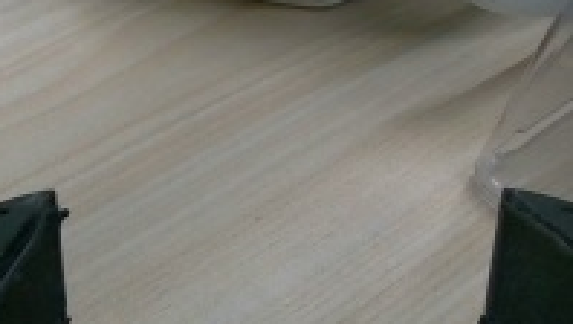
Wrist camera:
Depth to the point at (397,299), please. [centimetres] Around 15.6 centimetres.
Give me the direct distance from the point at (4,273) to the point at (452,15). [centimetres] About 18.7 centimetres, straight-line.
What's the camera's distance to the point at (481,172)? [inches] 7.1 inches, roughly.
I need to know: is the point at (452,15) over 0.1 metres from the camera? yes
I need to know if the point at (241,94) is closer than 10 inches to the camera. yes
